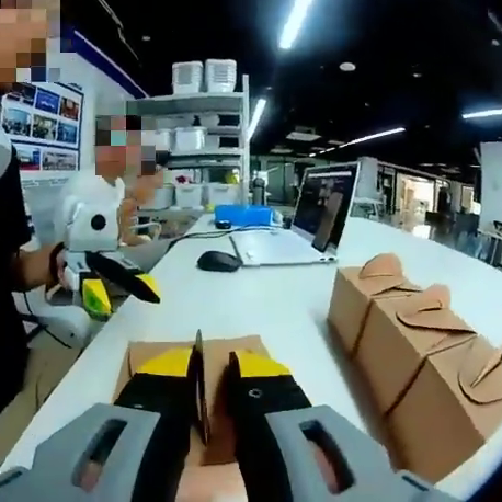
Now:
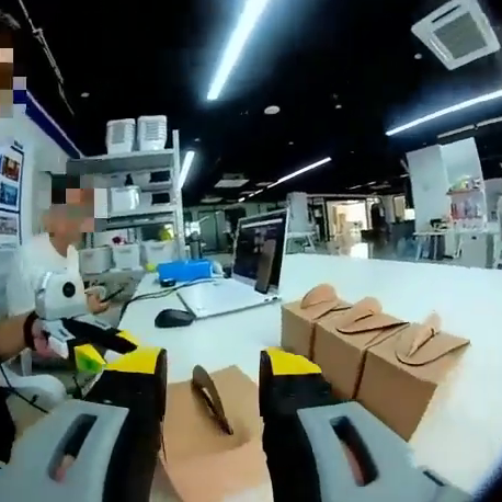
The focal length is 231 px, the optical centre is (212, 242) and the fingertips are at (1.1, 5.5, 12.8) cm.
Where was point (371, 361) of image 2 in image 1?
[427, 375]
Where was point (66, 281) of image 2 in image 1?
[95, 213]
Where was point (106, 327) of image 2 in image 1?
[131, 266]
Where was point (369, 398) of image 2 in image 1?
[407, 420]
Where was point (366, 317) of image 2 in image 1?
[432, 310]
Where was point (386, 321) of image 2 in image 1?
[453, 323]
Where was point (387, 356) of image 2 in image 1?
[448, 377]
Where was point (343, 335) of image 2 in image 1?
[402, 327]
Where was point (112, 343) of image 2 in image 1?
[130, 285]
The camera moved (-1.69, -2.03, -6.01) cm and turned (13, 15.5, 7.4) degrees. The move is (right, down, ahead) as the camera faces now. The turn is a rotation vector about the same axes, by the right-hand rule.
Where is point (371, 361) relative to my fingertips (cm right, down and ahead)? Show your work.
Match in image 1: (427, 375)
Lens distortion: too large to triangulate
Depth by eye ~ 16.7 cm
Right of the camera ~ 15.7 cm
Down from the camera ~ 11.8 cm
Offset = (right, down, depth) - fingertips = (15.7, 11.8, 16.7) - (1.1, 5.5, 12.8) = (14.6, 6.3, 3.9) cm
Between the fingers? no
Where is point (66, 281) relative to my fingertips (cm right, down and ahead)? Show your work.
Match in image 1: (95, 213)
Lens distortion: too large to triangulate
Depth by eye ~ 28.0 cm
Right of the camera ~ -20.9 cm
Down from the camera ~ 5.5 cm
Offset = (right, down, depth) - fingertips = (-20.9, 5.5, 28.0) - (1.1, 5.5, 12.8) = (-22.0, 0.0, 15.2) cm
Between the fingers? no
